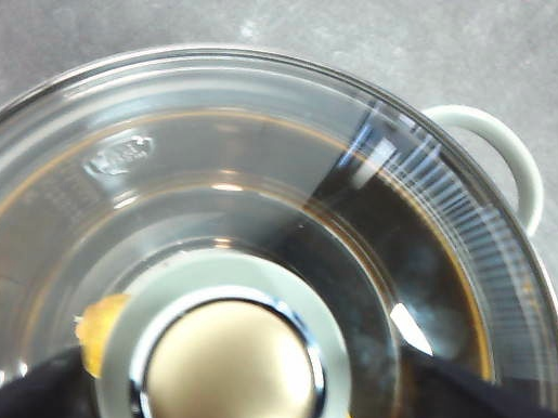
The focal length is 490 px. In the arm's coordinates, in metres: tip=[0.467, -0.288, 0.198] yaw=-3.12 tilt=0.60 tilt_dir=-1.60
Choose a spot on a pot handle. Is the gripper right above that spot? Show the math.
Pot handle: at (467, 118)
Where the gripper would land: (243, 359)
Gap right in the image ≈ 0.101 m
Gap up in the image ≈ 0.107 m
Image right, in the arm's axes = (cos(yaw), sin(yaw)) = (cos(-3.12), sin(-3.12)) = (-1.000, -0.022)
Image up, in the arm's axes = (-sin(yaw), cos(yaw)) = (0.022, -1.000)
Move = gap right · image right + gap up · image up = 0.101 · (-1.000, -0.022) + 0.107 · (0.022, -1.000) = (-0.099, -0.109) m
Goal = tip + move = (0.467, -0.288) + (-0.099, -0.109) = (0.368, -0.397) m
Distance to move = √((-0.099)² + (-0.109)²) = 0.147 m
Lined up (within 0.02 m)? 0.147 ≥ 0.02, so no
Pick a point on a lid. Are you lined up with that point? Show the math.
Lid: at (125, 184)
Where the gripper would land: (243, 359)
Gap right in the image ≈ -0.045 m
Gap up in the image ≈ 0.071 m
Image right, in the arm's axes = (cos(yaw), sin(yaw)) = (cos(-3.12), sin(-3.12)) = (-1.000, -0.022)
Image up, in the arm's axes = (-sin(yaw), cos(yaw)) = (0.022, -1.000)
Move = gap right · image right + gap up · image up = -0.045 · (-1.000, -0.022) + 0.071 · (0.022, -1.000) = (0.047, -0.070) m
Goal = tip + move = (0.467, -0.288) + (0.047, -0.070) = (0.514, -0.358) m
Distance to move = √(0.047² + (-0.070)²) = 0.084 m
Lined up (within 0.02 m)? 0.084 ≥ 0.02, so no
